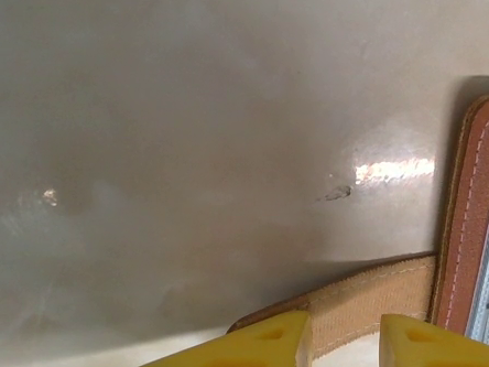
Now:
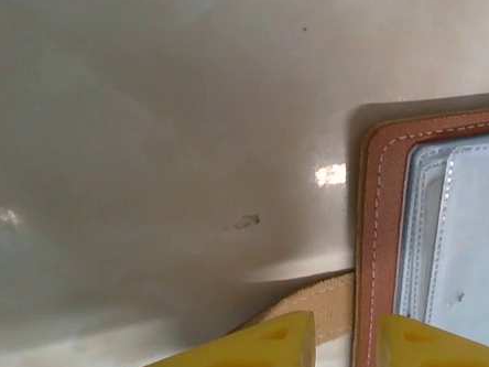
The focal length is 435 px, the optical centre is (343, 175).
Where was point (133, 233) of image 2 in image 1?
[229, 196]
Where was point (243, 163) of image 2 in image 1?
[344, 131]
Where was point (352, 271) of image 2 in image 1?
[435, 254]
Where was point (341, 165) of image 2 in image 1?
[440, 139]
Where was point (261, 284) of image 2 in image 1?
[345, 261]
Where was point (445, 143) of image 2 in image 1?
out of view
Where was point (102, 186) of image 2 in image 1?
[205, 145]
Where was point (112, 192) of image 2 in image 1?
[214, 152]
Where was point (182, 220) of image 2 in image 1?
[277, 187]
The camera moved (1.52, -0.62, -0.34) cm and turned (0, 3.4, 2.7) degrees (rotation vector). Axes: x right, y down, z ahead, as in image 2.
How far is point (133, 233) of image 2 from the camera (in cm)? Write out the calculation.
Match in image 1: (229, 196)
Lens distortion: small
Without the rotation = (229, 196) rotated by (0, -3.4, -2.7) degrees = (202, 202)
Parallax in x = 202 - 133 = 69 px
Pixels from centre = 202 - 343 = -141 px
Depth = (focal length * move right - pixels from centre * move ahead) / parallax = (435 * 1.52 - (-141) * (-0.34)) / 69 = (661.2 - 47.94) / 69 = 613.26 / 69 = 8.9 cm
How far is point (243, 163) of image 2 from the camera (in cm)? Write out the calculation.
Match in image 1: (344, 131)
Lens distortion: small
Without the rotation = (344, 131) rotated by (0, -3.4, -2.7) degrees = (316, 132)
Parallax in x = 316 - 243 = 73 px
Pixels from centre = 316 - 343 = -27 px
Depth = (focal length * move right - pixels from centre * move ahead) / parallax = (435 * 1.52 - (-27) * (-0.34)) / 73 = (661.2 - 9.18) / 73 = 652.02 / 73 = 8.9 cm
